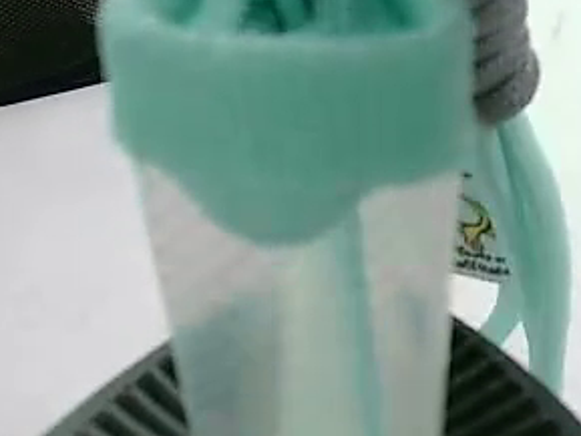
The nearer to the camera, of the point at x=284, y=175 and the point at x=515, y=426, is the point at x=284, y=175.
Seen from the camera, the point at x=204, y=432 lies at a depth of 12 cm.
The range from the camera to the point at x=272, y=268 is 11 cm.
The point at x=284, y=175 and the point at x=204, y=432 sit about 4 cm from each other.
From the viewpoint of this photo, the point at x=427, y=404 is 12 cm away.
